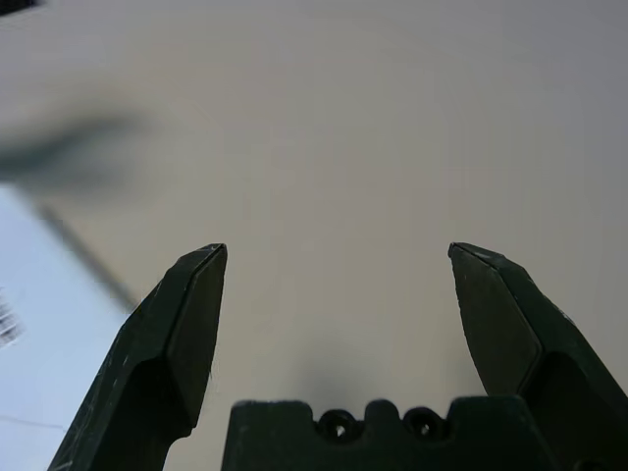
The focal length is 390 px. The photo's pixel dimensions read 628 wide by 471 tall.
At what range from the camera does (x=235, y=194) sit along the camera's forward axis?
27.2 centimetres

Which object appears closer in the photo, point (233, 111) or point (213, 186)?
point (213, 186)

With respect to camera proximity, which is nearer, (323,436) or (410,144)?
(323,436)

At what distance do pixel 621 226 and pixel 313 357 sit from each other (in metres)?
0.215

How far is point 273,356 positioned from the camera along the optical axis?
0.192 meters

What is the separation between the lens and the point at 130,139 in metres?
0.323

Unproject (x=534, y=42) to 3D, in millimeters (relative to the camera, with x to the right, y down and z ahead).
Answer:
(260, -222, 439)

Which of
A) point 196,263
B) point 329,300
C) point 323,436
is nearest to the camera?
point 323,436

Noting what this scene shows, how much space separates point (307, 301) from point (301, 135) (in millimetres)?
160

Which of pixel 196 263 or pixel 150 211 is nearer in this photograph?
pixel 196 263

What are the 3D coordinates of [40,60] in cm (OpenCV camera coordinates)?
(-30.3, -20.0, 43.4)

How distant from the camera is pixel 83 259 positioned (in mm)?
233

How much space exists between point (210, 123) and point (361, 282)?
20.6 centimetres

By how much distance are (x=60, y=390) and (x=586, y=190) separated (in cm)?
33.9

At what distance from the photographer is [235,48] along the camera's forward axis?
17.49 inches

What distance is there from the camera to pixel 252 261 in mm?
232

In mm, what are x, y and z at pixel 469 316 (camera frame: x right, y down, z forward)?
(46, 23, 109)

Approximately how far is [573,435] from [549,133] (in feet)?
1.017

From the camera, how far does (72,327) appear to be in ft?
0.663

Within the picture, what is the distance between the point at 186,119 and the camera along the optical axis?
0.342 meters

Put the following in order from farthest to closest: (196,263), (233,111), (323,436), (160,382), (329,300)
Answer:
(233,111), (329,300), (196,263), (160,382), (323,436)

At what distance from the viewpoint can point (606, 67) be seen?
1.288 feet

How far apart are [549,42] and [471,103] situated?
0.185 metres
